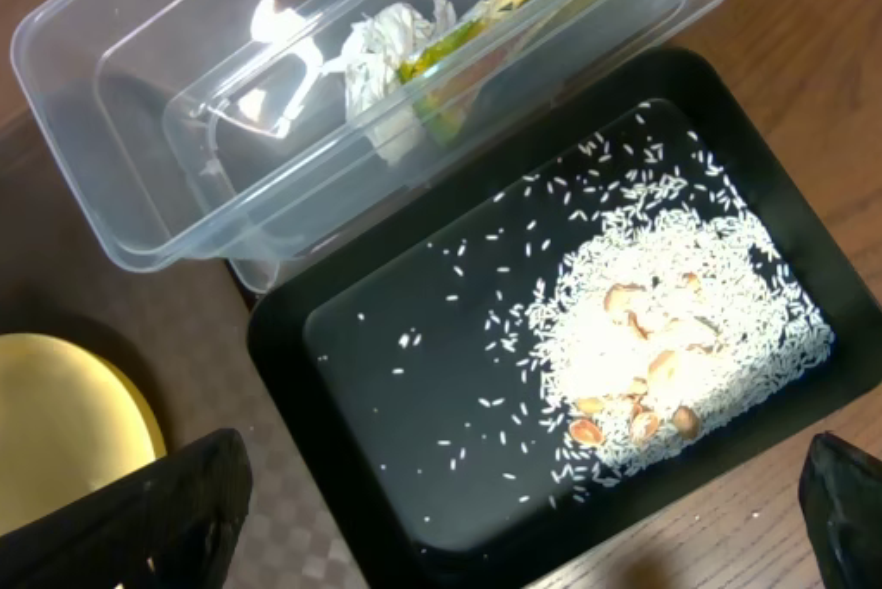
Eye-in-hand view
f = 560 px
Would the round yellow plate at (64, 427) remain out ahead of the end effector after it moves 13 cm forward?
Yep.
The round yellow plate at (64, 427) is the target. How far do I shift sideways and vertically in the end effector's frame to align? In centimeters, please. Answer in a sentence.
The gripper should go 27.8 cm to the left and 15.4 cm down.
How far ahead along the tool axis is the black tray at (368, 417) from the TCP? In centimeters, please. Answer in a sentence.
It's 18.0 cm.
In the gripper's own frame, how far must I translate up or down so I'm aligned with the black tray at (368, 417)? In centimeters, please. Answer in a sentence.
In the tool frame, the vertical correction needed to align with the black tray at (368, 417) is 13.1 cm down.
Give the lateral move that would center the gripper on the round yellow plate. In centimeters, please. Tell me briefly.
Should be 27.8 cm to the left.
